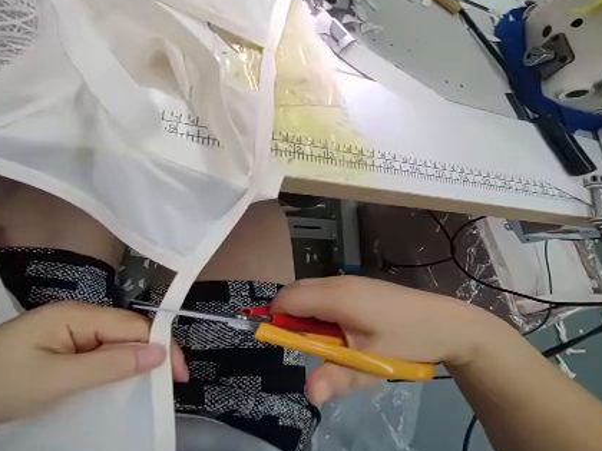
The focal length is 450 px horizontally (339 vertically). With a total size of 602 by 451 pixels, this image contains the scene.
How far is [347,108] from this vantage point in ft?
1.057

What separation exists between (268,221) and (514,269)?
729 millimetres

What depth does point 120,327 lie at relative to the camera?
229 mm

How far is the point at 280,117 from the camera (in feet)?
0.939

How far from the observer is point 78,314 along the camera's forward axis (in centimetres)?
22.1

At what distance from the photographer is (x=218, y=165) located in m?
0.254

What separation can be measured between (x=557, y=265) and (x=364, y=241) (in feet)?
1.423

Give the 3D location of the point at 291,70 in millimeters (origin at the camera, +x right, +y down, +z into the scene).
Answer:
(-7, -143, 299)

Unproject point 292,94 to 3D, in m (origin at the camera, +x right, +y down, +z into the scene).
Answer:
(-0.006, -0.119, 0.296)

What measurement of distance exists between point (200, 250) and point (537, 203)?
1.046ft

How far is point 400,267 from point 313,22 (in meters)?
0.846

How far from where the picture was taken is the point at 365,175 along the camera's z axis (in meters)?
0.315

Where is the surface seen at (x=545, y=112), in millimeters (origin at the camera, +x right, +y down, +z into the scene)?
(238, -147, 440)

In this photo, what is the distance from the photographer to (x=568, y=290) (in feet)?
3.632

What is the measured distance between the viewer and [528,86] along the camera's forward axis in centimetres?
43.6

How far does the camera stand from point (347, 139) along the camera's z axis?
1.032ft
